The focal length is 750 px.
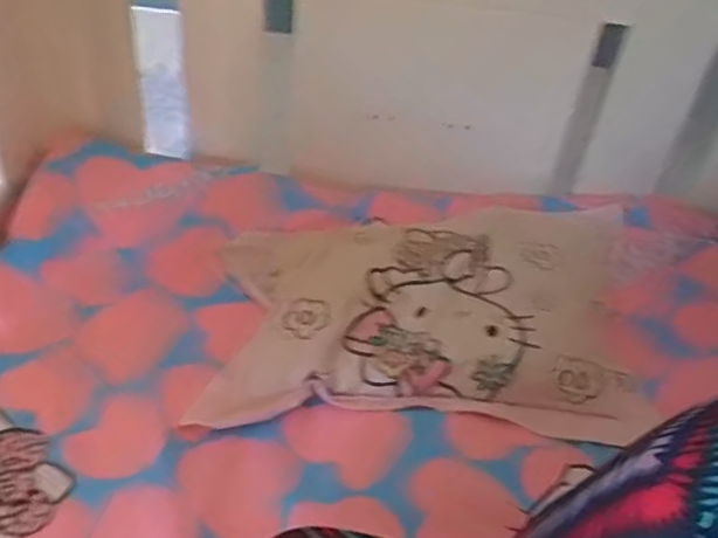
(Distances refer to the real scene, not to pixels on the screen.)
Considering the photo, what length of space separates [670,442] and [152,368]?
592 mm

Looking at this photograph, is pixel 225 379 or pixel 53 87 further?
pixel 53 87

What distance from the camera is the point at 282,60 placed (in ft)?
3.085

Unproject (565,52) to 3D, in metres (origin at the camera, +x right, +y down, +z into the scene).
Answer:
(0.245, -0.257, 0.884)

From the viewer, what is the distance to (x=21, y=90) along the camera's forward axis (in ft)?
3.001

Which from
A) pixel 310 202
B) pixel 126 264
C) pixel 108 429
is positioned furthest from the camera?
pixel 310 202

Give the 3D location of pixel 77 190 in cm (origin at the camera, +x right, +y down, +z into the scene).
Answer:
(-33.1, -9.3, 87.7)

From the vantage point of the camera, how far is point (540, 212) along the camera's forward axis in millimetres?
953

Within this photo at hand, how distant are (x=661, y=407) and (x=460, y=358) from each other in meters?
0.221

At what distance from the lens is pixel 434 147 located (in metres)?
1.024

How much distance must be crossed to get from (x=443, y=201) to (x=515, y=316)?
230 millimetres

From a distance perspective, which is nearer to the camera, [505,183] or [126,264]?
[126,264]

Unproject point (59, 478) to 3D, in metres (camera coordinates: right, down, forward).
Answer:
(-0.264, 0.185, 0.657)

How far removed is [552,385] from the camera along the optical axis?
2.492 ft

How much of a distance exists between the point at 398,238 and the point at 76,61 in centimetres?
44.0

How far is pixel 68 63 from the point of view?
895 millimetres

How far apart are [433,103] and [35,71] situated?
49.3cm

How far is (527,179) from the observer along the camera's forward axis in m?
1.066

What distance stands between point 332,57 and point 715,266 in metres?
0.541

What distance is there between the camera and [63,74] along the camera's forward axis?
90.4cm

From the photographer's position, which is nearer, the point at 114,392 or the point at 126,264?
the point at 114,392

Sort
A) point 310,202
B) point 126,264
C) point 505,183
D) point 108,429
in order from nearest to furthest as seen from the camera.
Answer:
point 108,429
point 126,264
point 310,202
point 505,183

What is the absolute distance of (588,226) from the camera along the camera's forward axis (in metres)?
0.945
